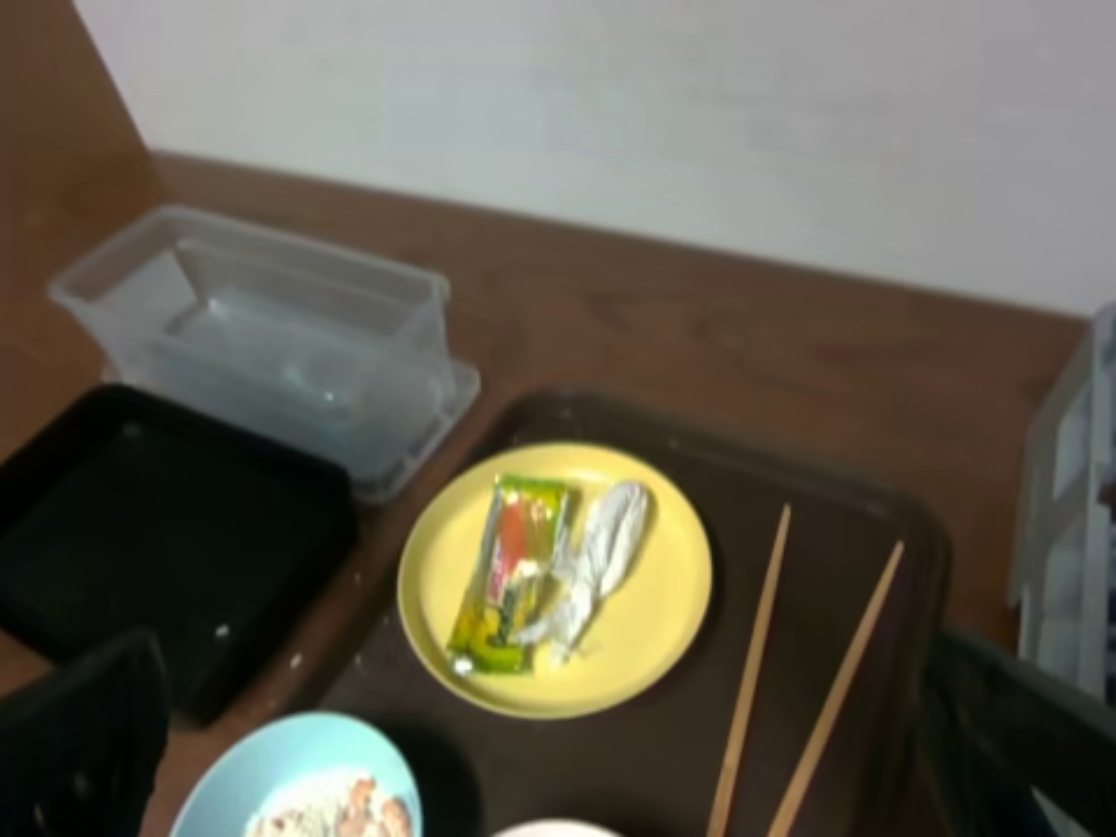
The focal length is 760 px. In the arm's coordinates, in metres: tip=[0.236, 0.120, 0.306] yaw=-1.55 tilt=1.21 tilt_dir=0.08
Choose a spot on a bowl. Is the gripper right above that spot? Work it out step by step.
Bowl: pixel (308, 745)
Where the gripper would land: below the image
Gap right in the image ≈ -0.157 m
Gap up in the image ≈ 0.105 m
Image right, in the arm's axes = (cos(yaw), sin(yaw)) = (cos(-1.55), sin(-1.55)) = (0.021, -1.000)
Image up, in the arm's axes = (-sin(yaw), cos(yaw)) = (1.000, 0.021)
Move = gap right * image right + gap up * image up = -0.157 * (0.021, -1.000) + 0.105 * (1.000, 0.021) = (0.102, 0.159) m
Target = tip + move = (0.236, 0.120) + (0.102, 0.159) = (0.338, 0.279) m
Length of the move = sqrt(0.102^2 + 0.159^2) = 0.189 m
Lined up (within 0.02 m)? 0.189 >= 0.02, so no
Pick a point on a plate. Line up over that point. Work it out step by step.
Plate: pixel (649, 617)
Where the gripper would land: below the image
Gap right in the image ≈ 0.022 m
Gap up in the image ≈ 0.180 m
Image right, in the arm's axes = (cos(yaw), sin(yaw)) = (cos(-1.55), sin(-1.55)) = (0.021, -1.000)
Image up, in the arm's axes = (-sin(yaw), cos(yaw)) = (1.000, 0.021)
Move = gap right * image right + gap up * image up = 0.022 * (0.021, -1.000) + 0.180 * (1.000, 0.021) = (0.180, -0.018) m
Target = tip + move = (0.236, 0.120) + (0.180, -0.018) = (0.416, 0.102) m
Length of the move = sqrt(0.180^2 + (-0.018)^2) = 0.181 m
Already lined up (within 0.02 m)? 0.181 >= 0.02, so no
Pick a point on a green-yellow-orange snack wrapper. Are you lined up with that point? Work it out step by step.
Green-yellow-orange snack wrapper: pixel (524, 538)
Where the gripper would land: below the image
Gap right in the image ≈ -0.050 m
Gap up in the image ≈ 0.236 m
Image right, in the arm's axes = (cos(yaw), sin(yaw)) = (cos(-1.55), sin(-1.55)) = (0.021, -1.000)
Image up, in the arm's axes = (-sin(yaw), cos(yaw)) = (1.000, 0.021)
Move = gap right * image right + gap up * image up = -0.050 * (0.021, -1.000) + 0.236 * (1.000, 0.021) = (0.235, 0.055) m
Target = tip + move = (0.236, 0.120) + (0.235, 0.055) = (0.471, 0.175) m
Length of the move = sqrt(0.235^2 + 0.055^2) = 0.241 m
Lined up (within 0.02 m)? 0.241 >= 0.02, so no
